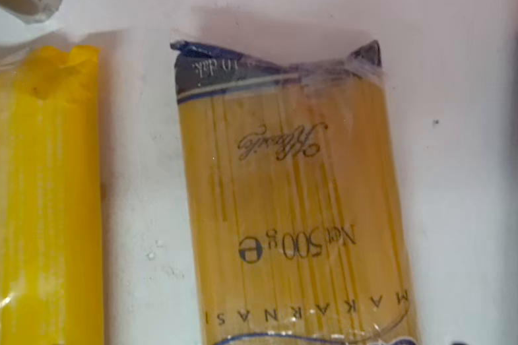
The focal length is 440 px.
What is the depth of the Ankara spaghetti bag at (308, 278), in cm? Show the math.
True size ~ 8.3 cm
Opposite edges: (198, 290), (409, 268)
Apparent size = sqrt((409 - 198)**2 + (290 - 268)**2) = 212 px
Distance = focal length * true size / apparent size = 440 * 8.3 / 212 = 17.2 cm
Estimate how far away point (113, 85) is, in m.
0.207
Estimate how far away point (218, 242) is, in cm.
17.4
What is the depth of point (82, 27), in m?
0.211
